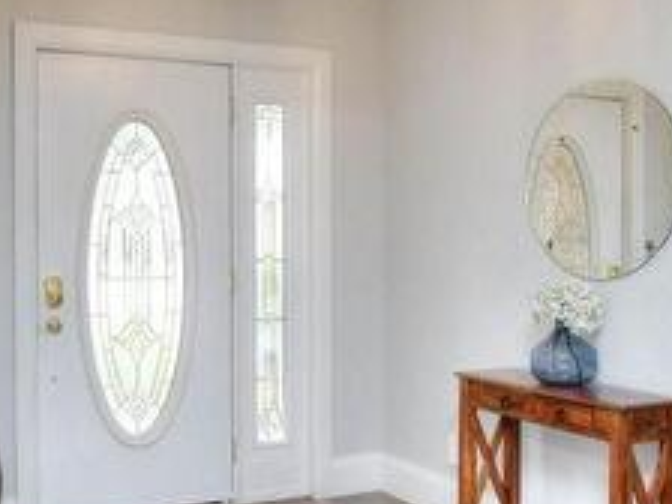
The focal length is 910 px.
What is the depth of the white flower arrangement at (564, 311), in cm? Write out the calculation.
Endpoints: (532, 308), (605, 308)
Actual size ≈ 25.4 cm
Size in the image = 605 − 532 = 73 px
Distance = focal length × actual size ÷ size in the image = 910 × 25.4 ÷ 73 = 316.6 cm
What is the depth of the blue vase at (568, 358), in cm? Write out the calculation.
Endpoints: (529, 356), (598, 356)
Actual size ≈ 23.5 cm
Size in the image = 598 − 529 = 69 px
Distance = focal length × actual size ÷ size in the image = 910 × 23.5 ÷ 69 = 309.9 cm
